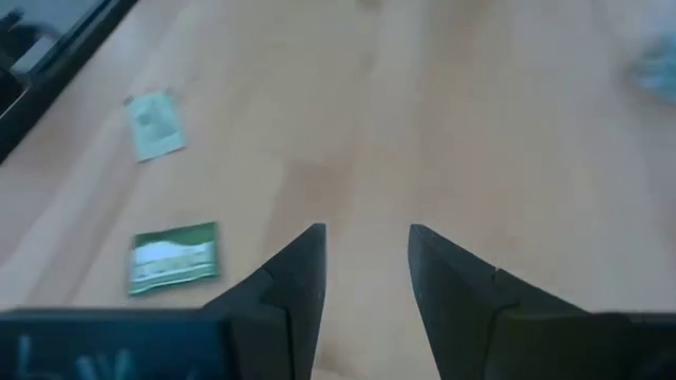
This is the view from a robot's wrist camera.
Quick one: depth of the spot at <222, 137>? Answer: 10.2 inches.
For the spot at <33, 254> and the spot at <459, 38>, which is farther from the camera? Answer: The spot at <459, 38>.
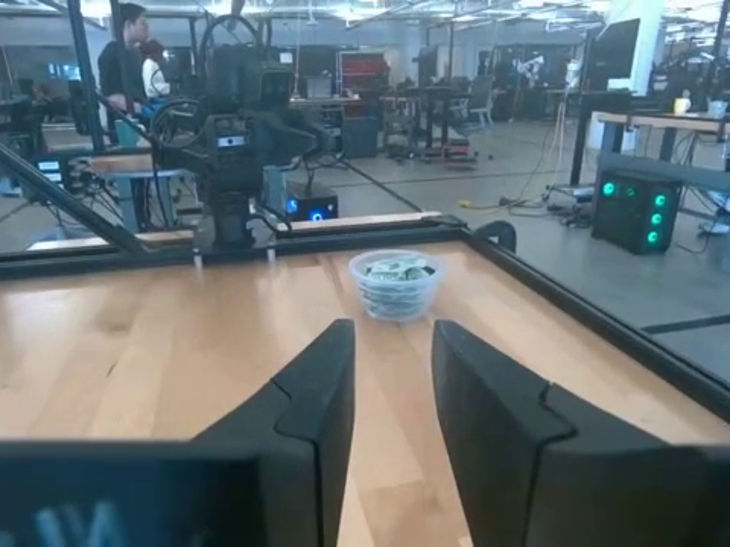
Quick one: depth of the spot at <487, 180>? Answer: 194.0 inches.
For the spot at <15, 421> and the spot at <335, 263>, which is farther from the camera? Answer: The spot at <335, 263>.
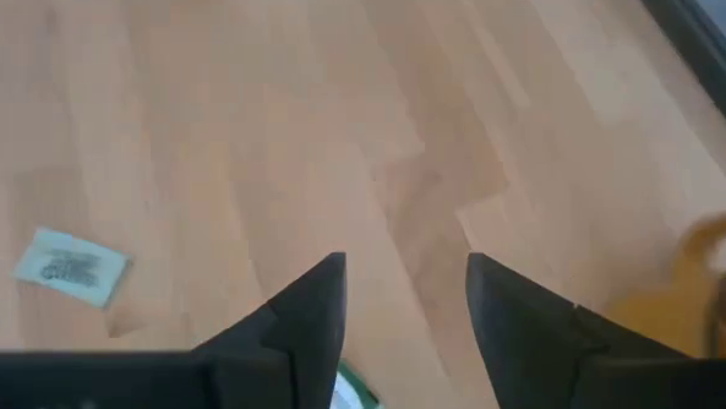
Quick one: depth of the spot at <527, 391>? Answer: 2.7 inches.
